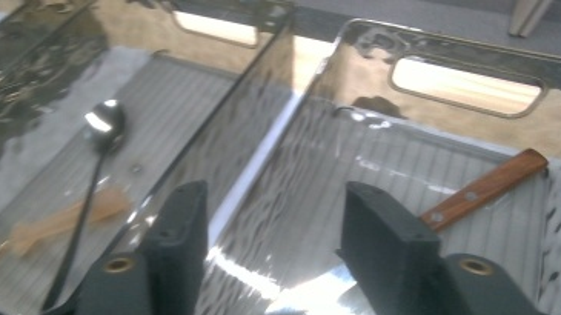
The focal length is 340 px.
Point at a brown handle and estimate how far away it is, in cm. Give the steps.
Location: (527, 163)
Edges: (478, 179), (491, 200)
Apparent size = sqrt((491 - 478)**2 + (200 - 179)**2) = 25 px
Actual size ~ 1.5 cm
Distance from the camera = focal length * actual size / apparent size = 340 * 1.5 / 25 = 20.4 cm
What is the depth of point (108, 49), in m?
0.284
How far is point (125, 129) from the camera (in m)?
0.275
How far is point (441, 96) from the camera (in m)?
0.223
